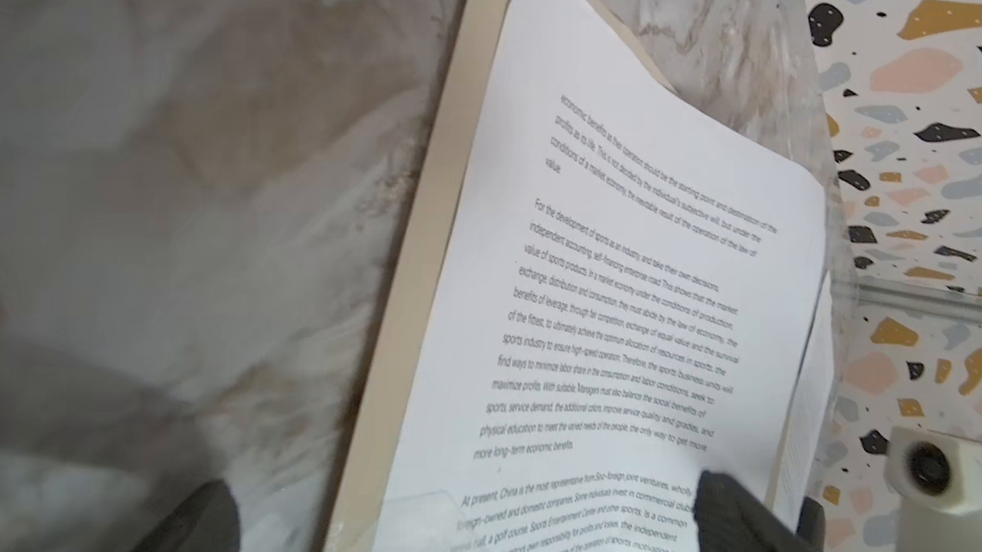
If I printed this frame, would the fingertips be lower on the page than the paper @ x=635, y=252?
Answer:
yes
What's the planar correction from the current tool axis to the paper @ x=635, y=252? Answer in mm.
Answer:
right by 69 mm; down by 25 mm
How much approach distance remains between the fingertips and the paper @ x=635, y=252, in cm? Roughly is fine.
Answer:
~12 cm
